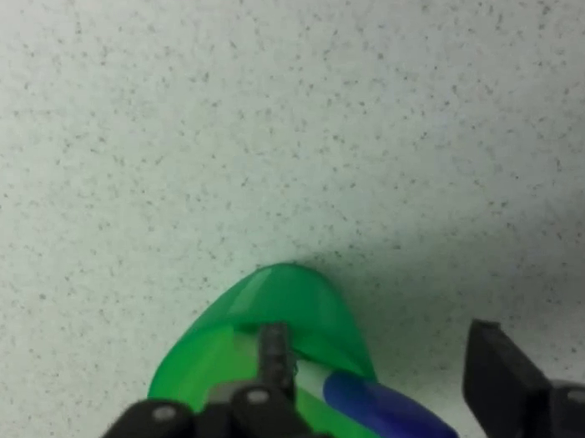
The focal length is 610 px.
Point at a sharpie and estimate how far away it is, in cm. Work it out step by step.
Position in the image: (393, 415)
Edge pixels: (365, 426), (386, 387)
Size in the image = sqrt((386 - 365)**2 + (426 - 387)**2) = 44 px
Physical size ~ 1.3 cm
Distance from the camera = focal length * physical size / size in the image = 610 * 1.3 / 44 = 18.0 cm
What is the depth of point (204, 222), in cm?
26.2
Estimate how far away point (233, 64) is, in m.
0.234
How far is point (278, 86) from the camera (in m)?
0.235
